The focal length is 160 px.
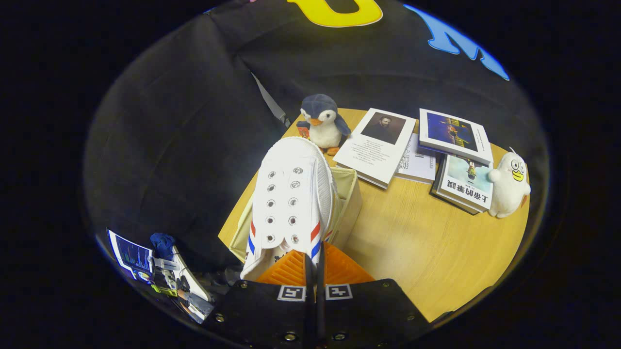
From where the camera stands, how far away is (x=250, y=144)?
0.99 metres

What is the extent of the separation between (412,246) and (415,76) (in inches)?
24.97

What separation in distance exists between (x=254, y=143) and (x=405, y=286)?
1.15 meters

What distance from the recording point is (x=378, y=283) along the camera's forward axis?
6.4 centimetres

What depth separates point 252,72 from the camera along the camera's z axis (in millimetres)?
745

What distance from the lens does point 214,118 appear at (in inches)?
28.59

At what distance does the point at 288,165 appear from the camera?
14.7 centimetres

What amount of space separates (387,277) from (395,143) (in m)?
0.41

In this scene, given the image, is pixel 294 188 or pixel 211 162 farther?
pixel 211 162

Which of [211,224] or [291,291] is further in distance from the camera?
[211,224]

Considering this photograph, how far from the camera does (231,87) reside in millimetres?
702

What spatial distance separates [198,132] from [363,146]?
2.812 feet

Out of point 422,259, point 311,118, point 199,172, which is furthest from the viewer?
point 199,172

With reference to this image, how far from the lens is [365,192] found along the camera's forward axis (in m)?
0.43

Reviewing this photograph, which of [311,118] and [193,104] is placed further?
[193,104]

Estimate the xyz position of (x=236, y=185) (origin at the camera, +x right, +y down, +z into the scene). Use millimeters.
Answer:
(-551, 40, 1005)

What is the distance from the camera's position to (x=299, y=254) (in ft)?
0.37

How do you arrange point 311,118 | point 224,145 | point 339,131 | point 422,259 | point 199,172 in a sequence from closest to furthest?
point 422,259 → point 311,118 → point 339,131 → point 199,172 → point 224,145

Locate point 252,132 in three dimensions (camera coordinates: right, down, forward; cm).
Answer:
(-42.4, -37.4, 96.3)

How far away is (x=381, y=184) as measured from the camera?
1.253 feet

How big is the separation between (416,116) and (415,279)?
0.68 m

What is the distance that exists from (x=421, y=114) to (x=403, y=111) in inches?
8.26

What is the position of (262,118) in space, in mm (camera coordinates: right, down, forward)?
(-364, -487, 976)
